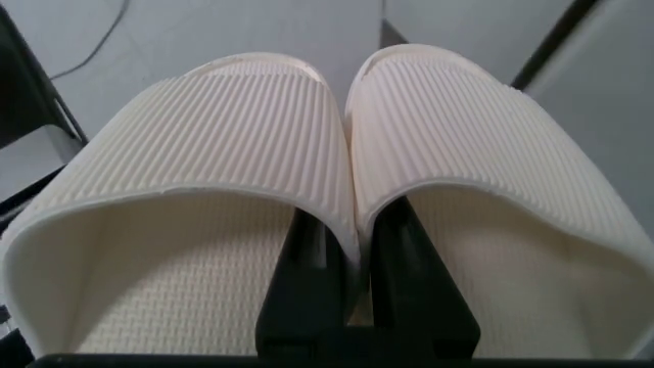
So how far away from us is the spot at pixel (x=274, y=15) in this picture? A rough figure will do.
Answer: 779 mm.
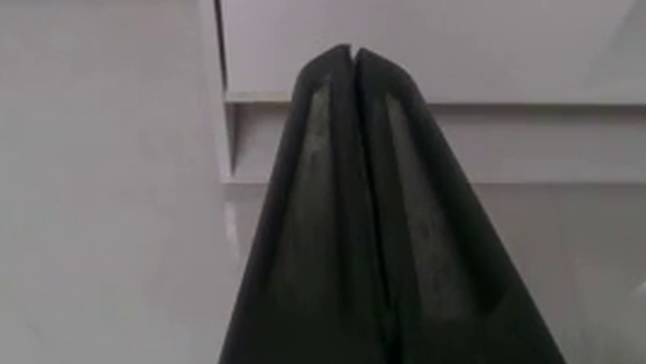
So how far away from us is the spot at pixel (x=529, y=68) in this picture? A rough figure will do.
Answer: 548 mm.
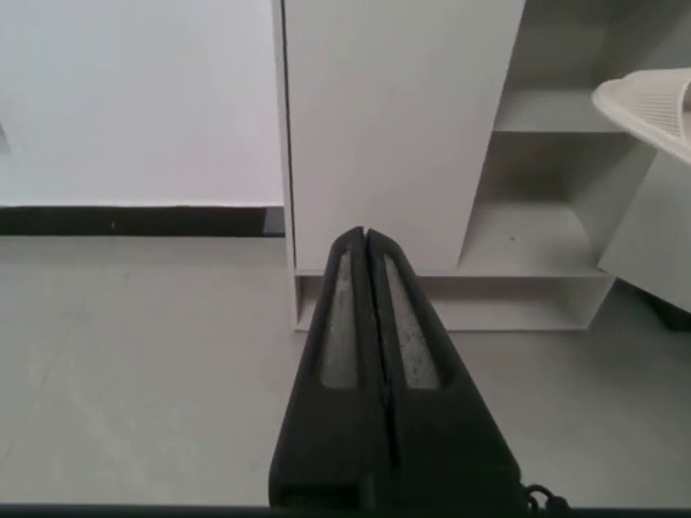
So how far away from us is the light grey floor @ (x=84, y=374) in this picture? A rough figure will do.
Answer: 749 mm.
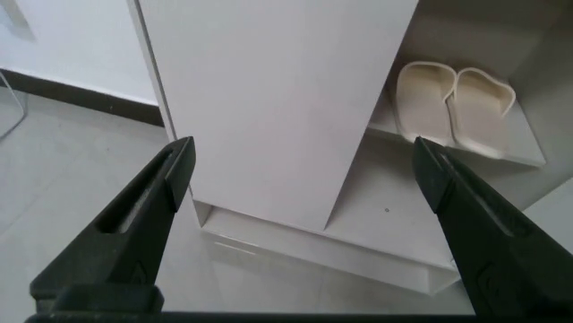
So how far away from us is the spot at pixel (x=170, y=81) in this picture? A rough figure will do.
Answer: 351 mm.
